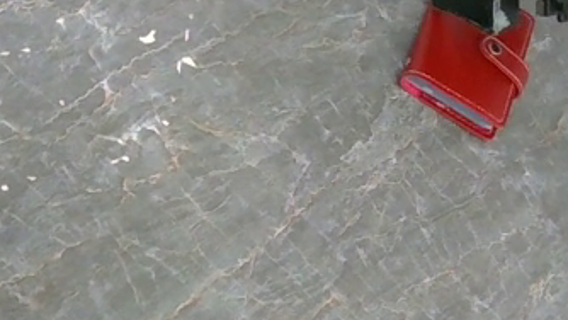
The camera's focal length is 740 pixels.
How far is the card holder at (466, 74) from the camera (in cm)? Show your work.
Actual size ≈ 8.2 cm
Edges: (415, 41), (525, 84)
Apparent size = √((525 − 415)² + (84 − 41)²) = 118 px
Distance from the camera = focal length × actual size ÷ apparent size = 740 × 8.2 ÷ 118 = 51.4 cm
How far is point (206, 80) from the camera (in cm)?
42.1
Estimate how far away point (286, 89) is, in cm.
44.2
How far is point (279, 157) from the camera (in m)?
0.427
